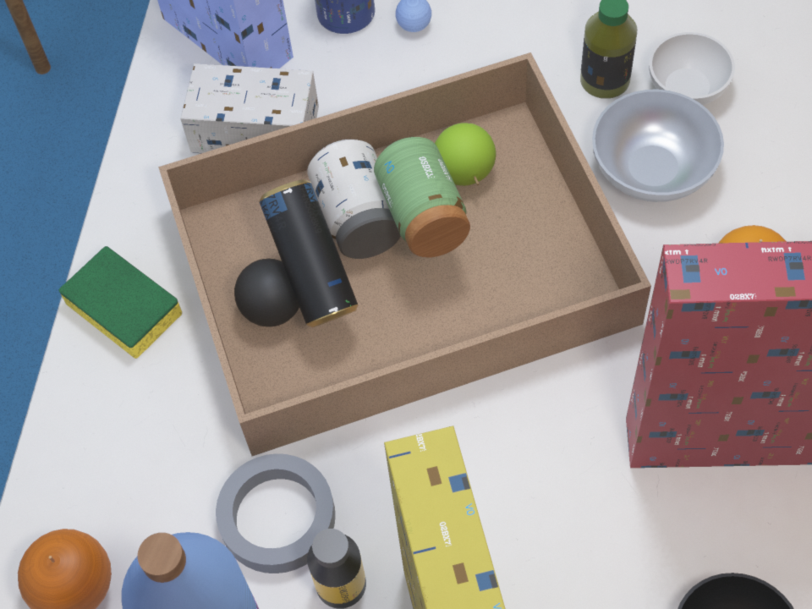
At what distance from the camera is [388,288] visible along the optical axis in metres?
1.37

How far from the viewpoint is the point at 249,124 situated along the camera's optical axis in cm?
141.2

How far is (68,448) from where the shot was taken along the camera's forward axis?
51.37 inches

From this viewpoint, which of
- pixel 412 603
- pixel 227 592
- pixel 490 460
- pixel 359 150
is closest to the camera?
pixel 227 592

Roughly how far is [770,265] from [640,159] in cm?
44.1

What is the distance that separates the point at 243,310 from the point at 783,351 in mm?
519

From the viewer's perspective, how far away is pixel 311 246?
50.47 inches

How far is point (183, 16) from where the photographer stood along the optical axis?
4.968 feet

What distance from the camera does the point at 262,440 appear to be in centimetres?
127.0

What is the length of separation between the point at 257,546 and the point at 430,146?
41.3 cm

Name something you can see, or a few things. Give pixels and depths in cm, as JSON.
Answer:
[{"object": "bowl", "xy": [657, 145], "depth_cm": 144.0}, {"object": "ball", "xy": [266, 293], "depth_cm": 130.4}]

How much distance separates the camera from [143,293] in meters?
1.35

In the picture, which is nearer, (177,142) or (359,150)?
(359,150)

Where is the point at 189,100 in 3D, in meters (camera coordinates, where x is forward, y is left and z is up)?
(1.428, 0.226, 0.213)

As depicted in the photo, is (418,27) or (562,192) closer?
(562,192)

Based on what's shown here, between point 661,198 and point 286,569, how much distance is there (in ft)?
1.70

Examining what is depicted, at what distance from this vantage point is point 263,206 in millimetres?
1296

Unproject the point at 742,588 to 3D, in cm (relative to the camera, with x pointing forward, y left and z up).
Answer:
(117.9, -28.9, -24.4)
